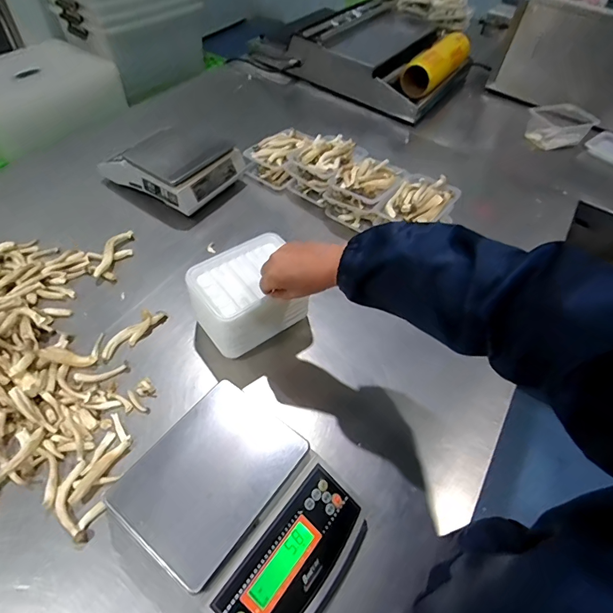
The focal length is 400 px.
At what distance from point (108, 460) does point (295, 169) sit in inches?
25.23

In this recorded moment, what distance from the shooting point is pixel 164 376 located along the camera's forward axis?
0.601 meters

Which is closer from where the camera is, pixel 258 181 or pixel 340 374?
pixel 340 374

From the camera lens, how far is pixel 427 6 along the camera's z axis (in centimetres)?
152.9

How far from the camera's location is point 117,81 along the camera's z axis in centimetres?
235.6

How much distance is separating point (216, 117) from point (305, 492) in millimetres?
1280

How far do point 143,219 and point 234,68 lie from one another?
0.773 m

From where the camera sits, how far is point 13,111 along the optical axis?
7.155ft

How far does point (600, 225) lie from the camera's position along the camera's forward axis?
992 mm

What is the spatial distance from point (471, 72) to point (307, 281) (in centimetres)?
145.4

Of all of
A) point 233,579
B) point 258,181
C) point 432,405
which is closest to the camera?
point 233,579

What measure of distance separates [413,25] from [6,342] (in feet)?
5.689

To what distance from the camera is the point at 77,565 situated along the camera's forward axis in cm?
45.1

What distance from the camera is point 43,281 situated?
2.232 feet

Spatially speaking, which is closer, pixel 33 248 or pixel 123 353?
pixel 123 353

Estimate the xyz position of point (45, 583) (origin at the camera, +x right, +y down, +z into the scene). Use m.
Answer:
(-0.287, 0.306, 0.441)

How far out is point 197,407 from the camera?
1.590 ft

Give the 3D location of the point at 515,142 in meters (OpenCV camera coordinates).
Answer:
(0.620, -0.486, 1.189)

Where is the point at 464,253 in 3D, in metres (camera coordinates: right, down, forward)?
(0.154, -0.052, 0.391)

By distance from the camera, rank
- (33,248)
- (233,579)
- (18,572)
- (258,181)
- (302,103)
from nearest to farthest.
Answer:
(233,579), (18,572), (33,248), (258,181), (302,103)

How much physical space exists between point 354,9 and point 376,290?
1.436 meters

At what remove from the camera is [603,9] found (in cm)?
120.5
